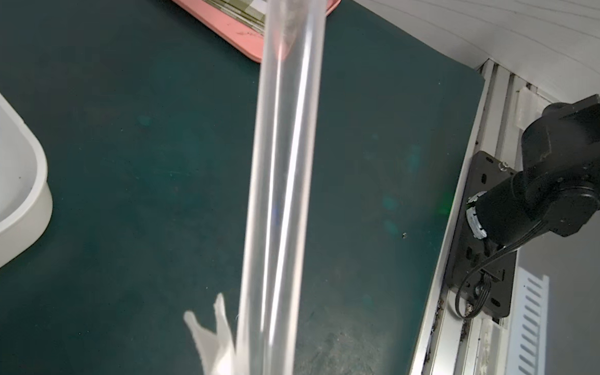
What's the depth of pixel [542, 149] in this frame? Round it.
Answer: Pixel [542, 149] appears at a camera distance of 13in.
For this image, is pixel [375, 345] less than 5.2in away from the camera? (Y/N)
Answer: N
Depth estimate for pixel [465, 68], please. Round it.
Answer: Along the camera's viewing axis, pixel [465, 68] is 23in out.
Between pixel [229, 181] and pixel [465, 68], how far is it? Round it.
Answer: Taking depth into account, pixel [465, 68] and pixel [229, 181] are 17in apart.
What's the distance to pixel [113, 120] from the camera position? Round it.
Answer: The estimated depth of pixel [113, 120] from the camera is 13in.
